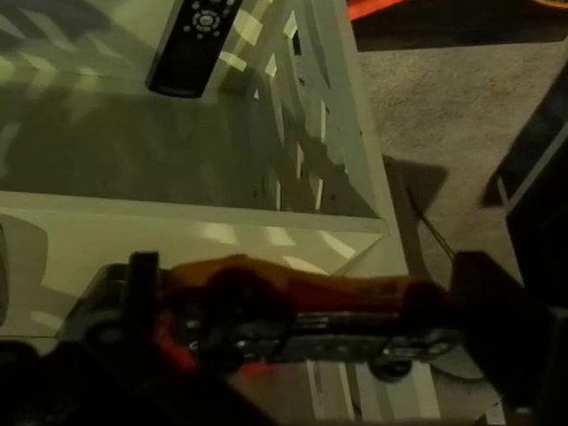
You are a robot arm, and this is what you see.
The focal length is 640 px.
The spot at pixel (357,166) is at a depth of 46 cm.
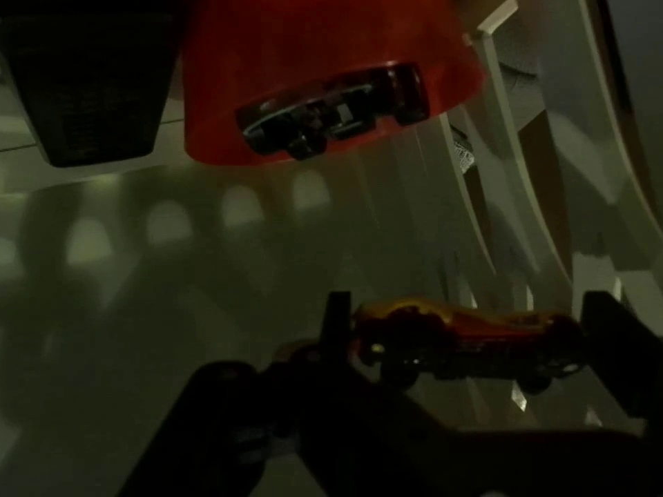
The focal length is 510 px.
The orange bowl at pixel (317,34) is at a depth of 15 cm.
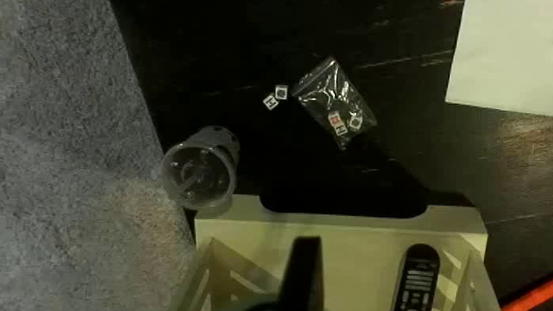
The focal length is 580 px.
The racket at pixel (551,292) is at a depth of 85 cm.
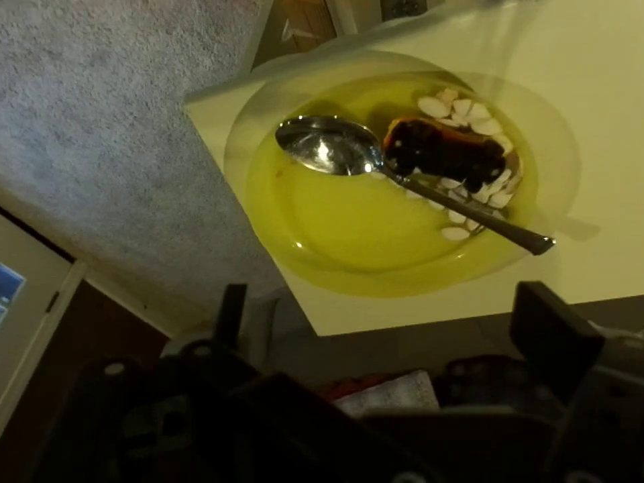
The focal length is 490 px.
The spot at pixel (381,294) is at a depth of 38 cm.
